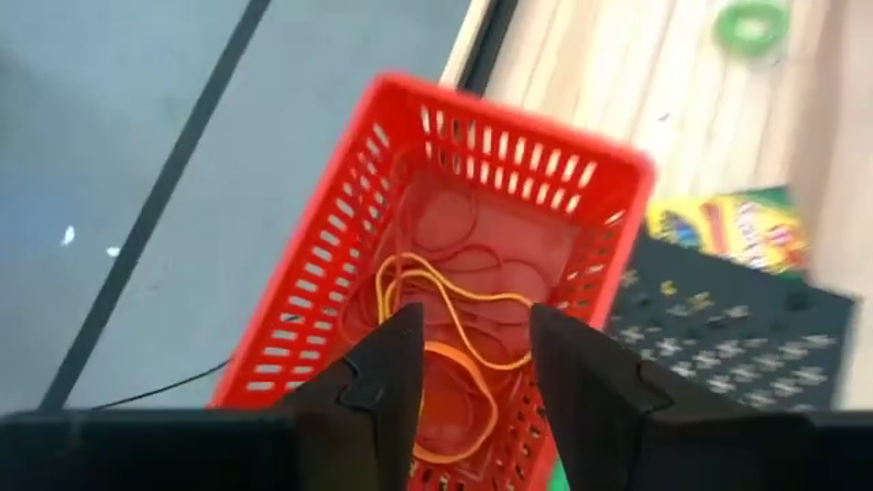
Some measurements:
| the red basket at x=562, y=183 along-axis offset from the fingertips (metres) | 0.09 |
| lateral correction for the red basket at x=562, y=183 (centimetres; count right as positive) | 4 |
